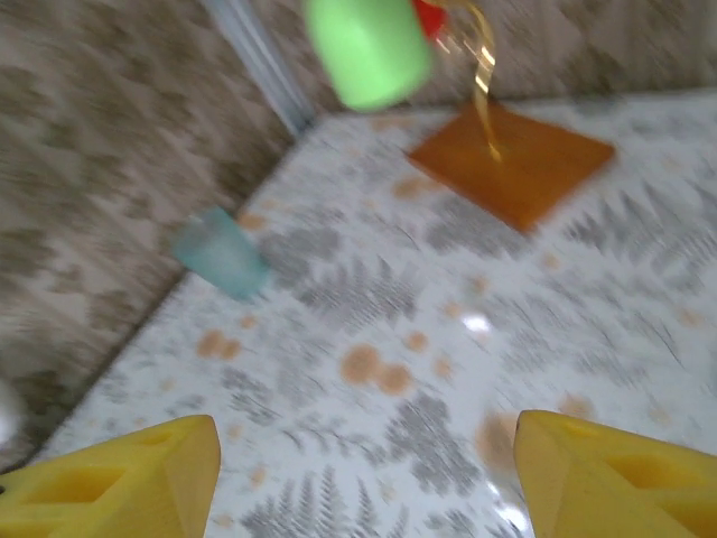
- How much jaw opening does the pale blue cup require?
(A) 68 mm
(B) 36 mm
- A
- longest dimension the pale blue cup
(A) 117 mm
(B) 244 mm
- A
